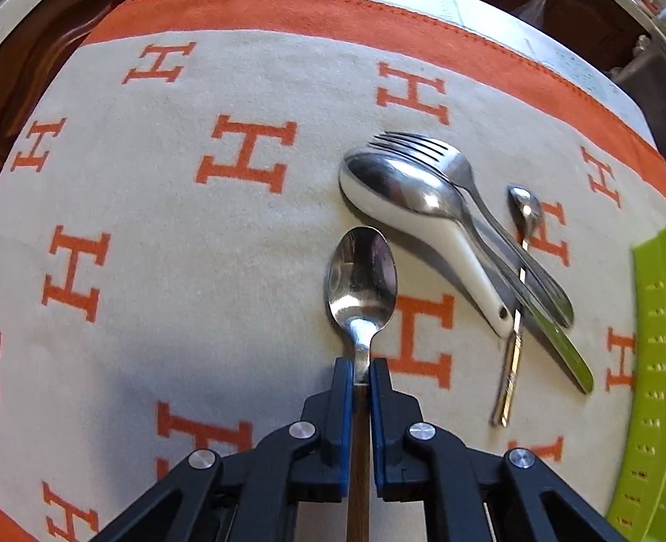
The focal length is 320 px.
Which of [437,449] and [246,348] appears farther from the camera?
[246,348]

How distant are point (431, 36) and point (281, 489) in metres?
0.270

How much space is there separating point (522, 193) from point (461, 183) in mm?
51

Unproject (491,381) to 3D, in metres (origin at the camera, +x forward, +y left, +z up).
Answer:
(0.129, -0.073, -0.051)

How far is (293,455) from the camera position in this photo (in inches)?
2.78

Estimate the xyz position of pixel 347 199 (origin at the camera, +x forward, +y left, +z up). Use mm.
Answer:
(141, -6, 32)

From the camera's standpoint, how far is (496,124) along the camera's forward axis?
0.167 m

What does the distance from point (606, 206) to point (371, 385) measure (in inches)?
8.53

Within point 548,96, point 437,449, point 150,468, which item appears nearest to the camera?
point 437,449

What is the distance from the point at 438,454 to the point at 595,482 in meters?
0.176

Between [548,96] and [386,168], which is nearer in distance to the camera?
[386,168]

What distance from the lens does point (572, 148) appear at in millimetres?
177

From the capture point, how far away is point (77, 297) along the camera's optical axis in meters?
0.116

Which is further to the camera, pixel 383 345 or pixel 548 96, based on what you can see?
pixel 548 96

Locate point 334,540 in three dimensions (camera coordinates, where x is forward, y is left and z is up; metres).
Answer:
(0.104, 0.002, -0.118)

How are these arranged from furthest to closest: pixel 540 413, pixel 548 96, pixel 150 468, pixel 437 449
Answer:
pixel 548 96
pixel 540 413
pixel 150 468
pixel 437 449

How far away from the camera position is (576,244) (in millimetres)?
155

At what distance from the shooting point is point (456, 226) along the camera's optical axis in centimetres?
12.8

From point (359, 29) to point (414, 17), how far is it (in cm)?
5.9

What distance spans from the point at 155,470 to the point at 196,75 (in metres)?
0.205

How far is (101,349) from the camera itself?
11.2 centimetres

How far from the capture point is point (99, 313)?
0.116 m

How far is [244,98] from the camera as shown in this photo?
0.150m
